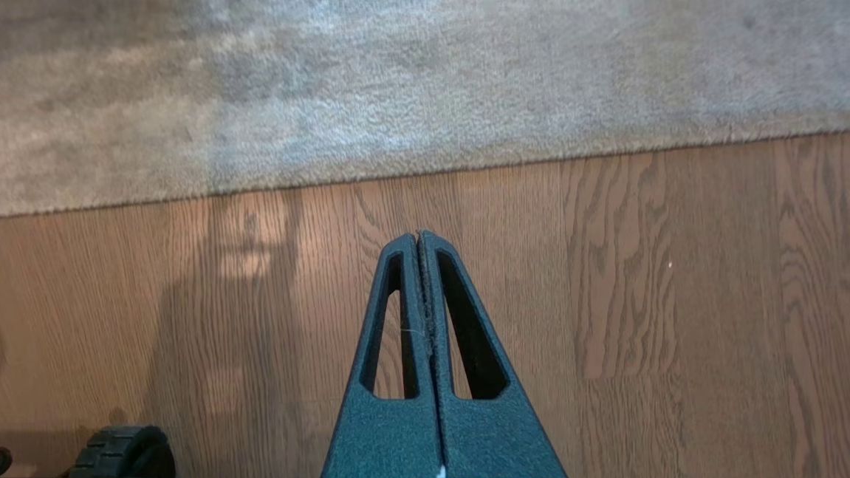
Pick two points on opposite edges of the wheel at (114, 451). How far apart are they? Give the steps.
Actual span ≈ 10.2 cm
Endpoints: (82, 450), (171, 453)
Apparent span = √((171 − 82)² + (453 − 450)²) = 89 px
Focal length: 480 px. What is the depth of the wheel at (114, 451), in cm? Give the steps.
Distance = focal length × actual span / apparent span = 480 × 10.2 / 89 = 55.0 cm
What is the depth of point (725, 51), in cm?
55.8
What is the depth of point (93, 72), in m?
0.592
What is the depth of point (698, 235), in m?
0.573
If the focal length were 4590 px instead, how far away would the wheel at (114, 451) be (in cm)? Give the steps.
Distance = focal length × actual span / apparent span = 4590 × 10.2 / 89 = 526.0 cm
